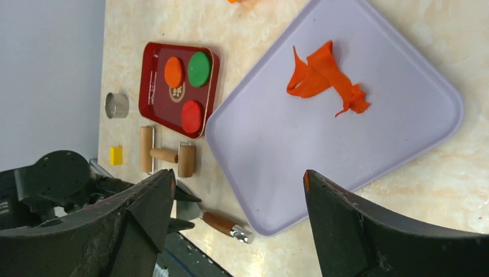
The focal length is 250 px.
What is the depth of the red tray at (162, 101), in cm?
50.9
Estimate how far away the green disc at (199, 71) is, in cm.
46.3
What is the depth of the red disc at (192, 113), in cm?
47.7
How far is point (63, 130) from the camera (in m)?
0.78
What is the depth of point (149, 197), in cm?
11.0
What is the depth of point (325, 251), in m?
0.11
